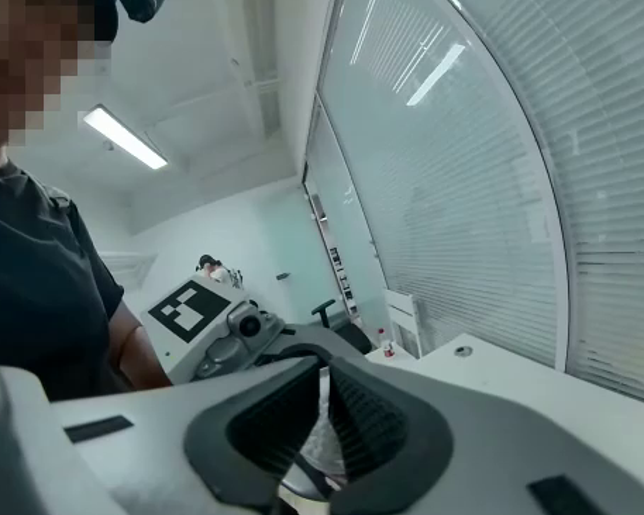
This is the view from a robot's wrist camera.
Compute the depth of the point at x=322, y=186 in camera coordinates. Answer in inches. 80.5
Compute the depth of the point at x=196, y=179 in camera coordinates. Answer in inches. 117.4
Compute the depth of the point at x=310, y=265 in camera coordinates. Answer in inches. 123.0
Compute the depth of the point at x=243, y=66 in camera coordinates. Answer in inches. 64.1
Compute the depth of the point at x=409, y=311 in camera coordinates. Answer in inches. 42.3
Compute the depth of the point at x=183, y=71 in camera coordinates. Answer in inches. 59.1
